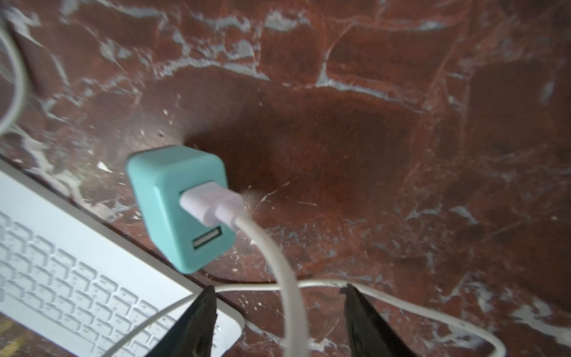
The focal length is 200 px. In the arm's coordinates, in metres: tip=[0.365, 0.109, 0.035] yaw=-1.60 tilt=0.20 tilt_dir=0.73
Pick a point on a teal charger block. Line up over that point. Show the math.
Teal charger block: at (167, 170)
Spot straight below the gripper: (286, 254)
Offset right in the picture ≈ -0.039 m
Offset up in the picture ≈ 0.059 m
Picture right, in the arm's axes = (cos(yaw), sin(yaw)) = (cos(-1.60), sin(-1.60)) = (-0.029, -1.000)
Picture up, in the arm's axes = (-sin(yaw), cos(yaw)) = (1.000, -0.029)
Move = offset right × picture right + offset up × picture up = -0.039 × (-0.029, -1.000) + 0.059 × (1.000, -0.029) = (0.060, 0.037) m
Target = tip + move = (0.365, 0.109) + (0.060, 0.037) = (0.425, 0.146) m
Length of the move = √(0.060² + 0.037²) = 0.070 m
Lined up to begin with (within 0.02 m)? 0.070 ≥ 0.02, so no
